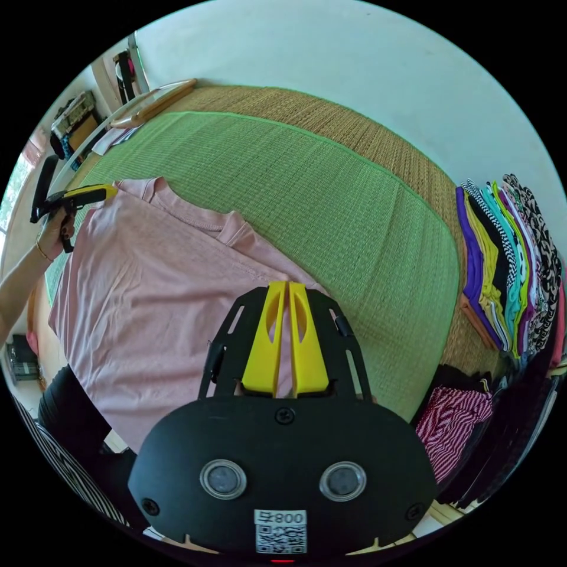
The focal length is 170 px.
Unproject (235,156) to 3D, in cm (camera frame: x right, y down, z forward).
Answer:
(-13.8, -35.3, 34.9)

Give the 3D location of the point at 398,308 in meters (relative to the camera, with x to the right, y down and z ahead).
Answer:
(0.239, 0.041, 0.306)

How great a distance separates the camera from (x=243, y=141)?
1.180ft

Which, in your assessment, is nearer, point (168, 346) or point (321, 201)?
point (168, 346)

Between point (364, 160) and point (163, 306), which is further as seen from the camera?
point (364, 160)

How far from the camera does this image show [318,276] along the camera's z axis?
0.306 meters

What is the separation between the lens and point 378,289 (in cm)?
30.9

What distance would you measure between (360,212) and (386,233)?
7.6 centimetres

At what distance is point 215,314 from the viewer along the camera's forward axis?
277mm

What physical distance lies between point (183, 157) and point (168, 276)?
378mm

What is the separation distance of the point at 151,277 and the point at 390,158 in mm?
762

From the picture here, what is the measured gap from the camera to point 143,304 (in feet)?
0.877

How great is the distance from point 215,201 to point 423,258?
1.711ft

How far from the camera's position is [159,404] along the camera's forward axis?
8.79 inches

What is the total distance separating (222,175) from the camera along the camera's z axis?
33.8 cm

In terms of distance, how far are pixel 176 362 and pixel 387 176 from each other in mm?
688

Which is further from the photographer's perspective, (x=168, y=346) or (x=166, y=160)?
(x=166, y=160)

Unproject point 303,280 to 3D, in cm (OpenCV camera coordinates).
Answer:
(2.9, -1.6, 29.1)

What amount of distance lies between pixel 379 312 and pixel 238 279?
281mm

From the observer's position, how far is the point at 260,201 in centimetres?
33.1

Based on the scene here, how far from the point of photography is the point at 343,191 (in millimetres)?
347
